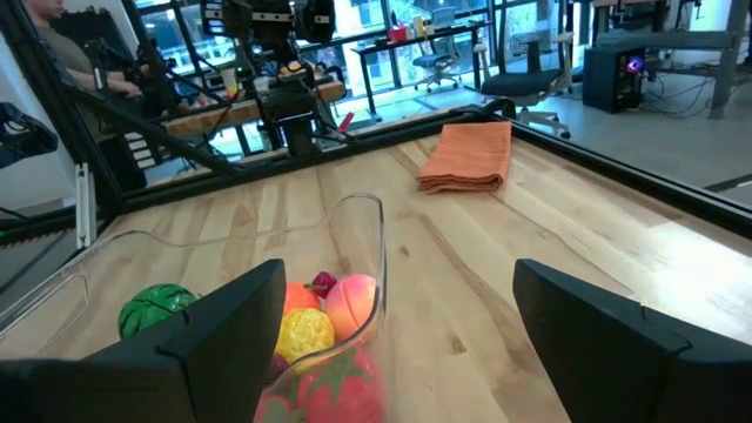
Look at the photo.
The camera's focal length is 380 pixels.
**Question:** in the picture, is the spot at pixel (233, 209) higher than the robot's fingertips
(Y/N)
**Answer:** Y

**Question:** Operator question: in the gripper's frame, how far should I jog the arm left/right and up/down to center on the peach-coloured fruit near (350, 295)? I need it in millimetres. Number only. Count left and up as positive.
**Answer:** [29, -111]

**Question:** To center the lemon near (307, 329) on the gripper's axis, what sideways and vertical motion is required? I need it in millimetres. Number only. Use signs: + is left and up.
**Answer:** [58, -118]

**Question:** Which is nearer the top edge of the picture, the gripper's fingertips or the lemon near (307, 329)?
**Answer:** the gripper's fingertips

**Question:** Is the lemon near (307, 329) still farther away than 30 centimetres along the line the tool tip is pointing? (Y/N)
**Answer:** N

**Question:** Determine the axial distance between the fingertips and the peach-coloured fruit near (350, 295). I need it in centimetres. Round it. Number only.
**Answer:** 16

